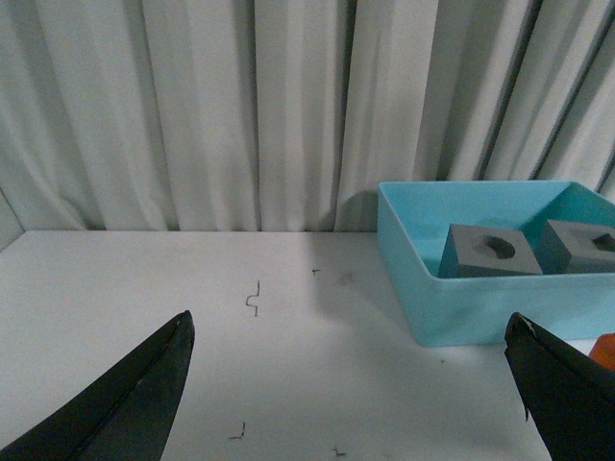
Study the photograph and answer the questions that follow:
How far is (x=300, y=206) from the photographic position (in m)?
0.611

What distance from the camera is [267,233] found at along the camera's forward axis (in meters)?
0.634

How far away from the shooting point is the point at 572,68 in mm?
498

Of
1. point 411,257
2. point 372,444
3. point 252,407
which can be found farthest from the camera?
point 411,257

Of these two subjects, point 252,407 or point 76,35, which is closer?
point 252,407

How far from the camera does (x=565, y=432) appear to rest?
0.080m

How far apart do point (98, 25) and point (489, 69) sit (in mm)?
487

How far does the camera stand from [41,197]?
22.67 inches

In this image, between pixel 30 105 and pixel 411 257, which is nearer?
pixel 411 257

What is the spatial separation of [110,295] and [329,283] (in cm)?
28.7

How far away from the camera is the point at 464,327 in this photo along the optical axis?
16.32 inches

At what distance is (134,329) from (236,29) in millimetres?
379

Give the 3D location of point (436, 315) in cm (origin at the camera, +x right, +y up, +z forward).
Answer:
(13.5, -8.3, 39.9)

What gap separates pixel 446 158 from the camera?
0.588 meters

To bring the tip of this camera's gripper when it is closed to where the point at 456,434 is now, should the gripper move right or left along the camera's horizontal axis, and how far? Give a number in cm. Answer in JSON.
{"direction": "right", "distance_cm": 12.6}

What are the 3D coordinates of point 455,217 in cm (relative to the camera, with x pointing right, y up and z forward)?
(23.3, 2.9, 60.3)

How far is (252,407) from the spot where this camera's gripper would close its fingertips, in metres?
0.305

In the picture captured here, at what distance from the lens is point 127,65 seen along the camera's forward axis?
18.83 inches

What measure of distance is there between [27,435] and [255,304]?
0.431 m

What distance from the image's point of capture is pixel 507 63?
0.502 metres

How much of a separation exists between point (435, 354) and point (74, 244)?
1.787 ft

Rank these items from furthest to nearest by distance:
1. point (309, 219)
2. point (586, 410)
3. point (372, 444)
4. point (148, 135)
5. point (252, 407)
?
point (309, 219)
point (148, 135)
point (252, 407)
point (372, 444)
point (586, 410)

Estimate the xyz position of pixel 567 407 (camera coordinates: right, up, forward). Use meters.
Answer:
(0.054, -0.036, 0.079)

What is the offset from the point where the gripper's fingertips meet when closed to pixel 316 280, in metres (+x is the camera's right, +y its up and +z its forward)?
(0.004, -0.040, 0.429)

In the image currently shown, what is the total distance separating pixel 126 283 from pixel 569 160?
26.18 inches

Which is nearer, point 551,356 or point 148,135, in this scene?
point 551,356

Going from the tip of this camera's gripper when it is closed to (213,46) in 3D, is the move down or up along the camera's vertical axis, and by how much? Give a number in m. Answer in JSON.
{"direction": "up", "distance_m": 0.253}
